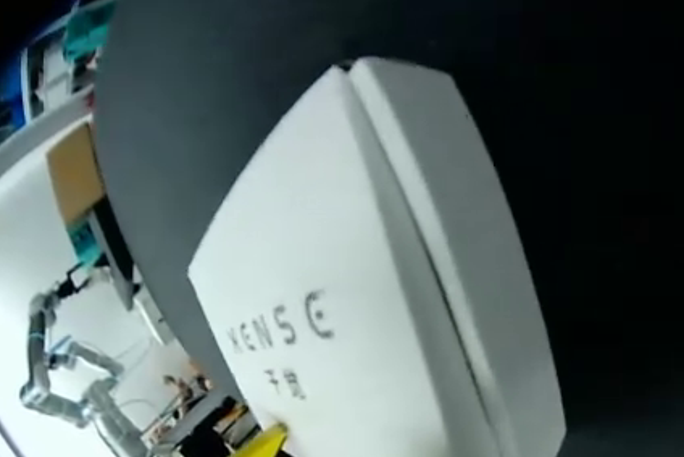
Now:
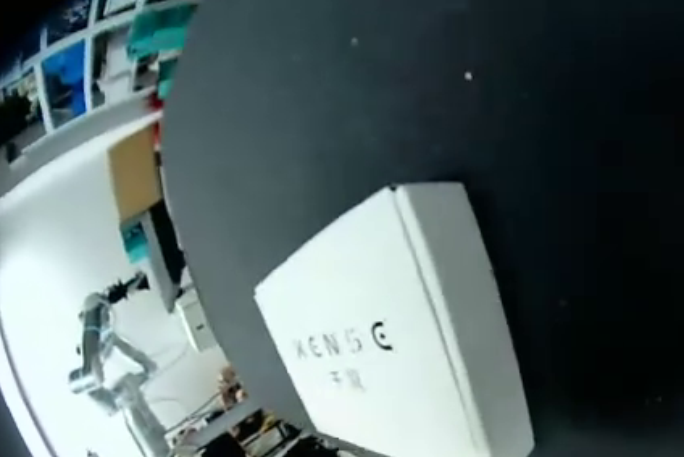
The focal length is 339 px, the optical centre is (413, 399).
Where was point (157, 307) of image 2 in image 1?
[115, 306]
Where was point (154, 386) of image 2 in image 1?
[122, 390]
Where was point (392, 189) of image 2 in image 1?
[343, 69]
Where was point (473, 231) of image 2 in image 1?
[473, 132]
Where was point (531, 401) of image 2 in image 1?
[564, 376]
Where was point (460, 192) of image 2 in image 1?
[448, 78]
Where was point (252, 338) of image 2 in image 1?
[202, 325]
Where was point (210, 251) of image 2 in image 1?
[147, 237]
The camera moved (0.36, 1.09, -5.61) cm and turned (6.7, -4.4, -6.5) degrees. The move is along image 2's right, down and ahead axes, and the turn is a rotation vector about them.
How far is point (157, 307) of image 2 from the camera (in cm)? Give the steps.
Same point in image 1: (115, 306)
Lens distortion: too large to triangulate
Estimated depth: about 226.3 cm
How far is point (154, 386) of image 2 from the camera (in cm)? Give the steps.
Same point in image 1: (122, 390)
Lens distortion: too large to triangulate
Estimated depth: about 237.1 cm
